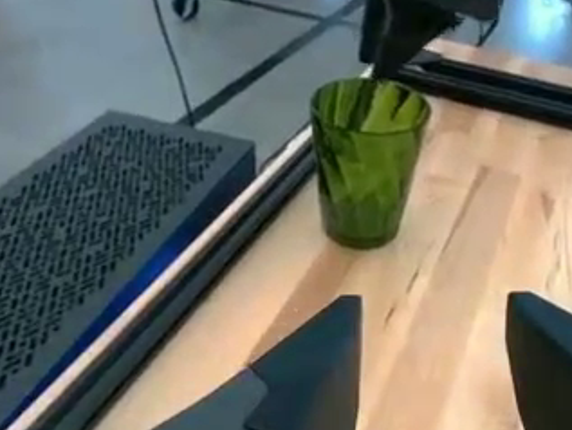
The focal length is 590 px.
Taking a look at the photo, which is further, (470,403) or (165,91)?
(165,91)

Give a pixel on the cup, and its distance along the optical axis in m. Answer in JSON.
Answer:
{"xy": [365, 161], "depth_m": 0.428}

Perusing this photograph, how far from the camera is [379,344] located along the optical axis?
403 mm

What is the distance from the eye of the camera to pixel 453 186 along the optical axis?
54.5cm

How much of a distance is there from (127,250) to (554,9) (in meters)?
3.279

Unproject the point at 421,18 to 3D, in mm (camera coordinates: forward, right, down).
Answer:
(383, 91, -131)

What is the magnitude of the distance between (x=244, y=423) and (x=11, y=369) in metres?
0.585

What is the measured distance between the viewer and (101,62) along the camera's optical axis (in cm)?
252.7

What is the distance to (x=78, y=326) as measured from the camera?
619mm

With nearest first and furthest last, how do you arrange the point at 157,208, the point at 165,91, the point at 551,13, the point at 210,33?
the point at 157,208, the point at 165,91, the point at 210,33, the point at 551,13

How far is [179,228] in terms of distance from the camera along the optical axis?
741mm

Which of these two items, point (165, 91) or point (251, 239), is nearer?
point (251, 239)

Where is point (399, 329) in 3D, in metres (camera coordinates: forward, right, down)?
(0.412, 0.082, 0.082)

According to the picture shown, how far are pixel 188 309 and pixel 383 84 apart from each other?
22.5cm

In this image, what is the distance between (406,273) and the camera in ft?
1.497

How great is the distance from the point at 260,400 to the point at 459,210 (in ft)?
1.571

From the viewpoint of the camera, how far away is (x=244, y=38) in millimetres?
2769

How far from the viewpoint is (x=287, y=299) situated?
44.0 centimetres
